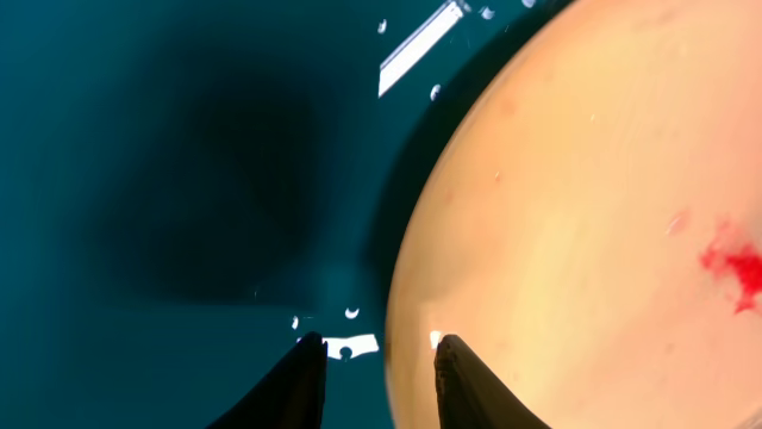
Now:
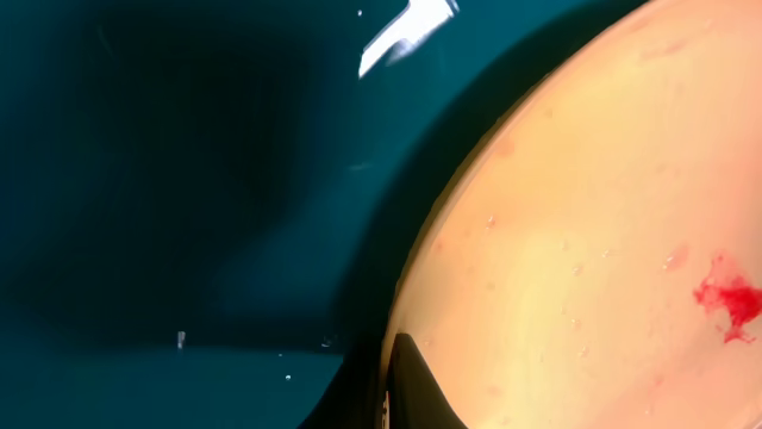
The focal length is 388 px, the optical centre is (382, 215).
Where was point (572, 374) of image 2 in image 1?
[507, 322]
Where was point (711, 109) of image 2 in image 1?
[604, 39]
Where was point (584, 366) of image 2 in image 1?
[518, 314]
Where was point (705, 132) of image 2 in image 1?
[604, 64]
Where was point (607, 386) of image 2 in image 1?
[551, 335]
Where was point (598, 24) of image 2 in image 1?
out of view
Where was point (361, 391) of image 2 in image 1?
on the gripper
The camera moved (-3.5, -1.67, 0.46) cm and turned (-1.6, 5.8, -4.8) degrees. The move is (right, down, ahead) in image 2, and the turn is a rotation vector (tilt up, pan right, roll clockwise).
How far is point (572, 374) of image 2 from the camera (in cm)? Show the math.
In image 1: (507, 322)
Lens distortion: small
With the camera's turn undone = (507, 322) rotated by (1.6, -5.8, 4.8) degrees = (456, 316)
Disparity in x = 456 - 572 = -116 px
Pixels from centre = 456 - 382 = 74 px
Depth = (focal length * move right - pixels from centre * move ahead) / disparity = (388 * (-3.5) - 74 * 0.46) / (-116) = (-1358 - 34.04) / (-116) = -1392.04 / (-116) = 12.0 cm
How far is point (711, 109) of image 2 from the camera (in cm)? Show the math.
In image 1: (604, 39)
Lens distortion: small
With the camera's turn undone = (604, 39) rotated by (1.6, -5.8, 4.8) degrees = (570, 52)
Disparity in x = 570 - 711 = -141 px
Pixels from centre = 570 - 382 = 188 px
Depth = (focal length * move right - pixels from centre * move ahead) / disparity = (388 * (-3.5) - 188 * 0.46) / (-141) = (-1358 - 86.48) / (-141) = -1444.48 / (-141) = 10.2 cm
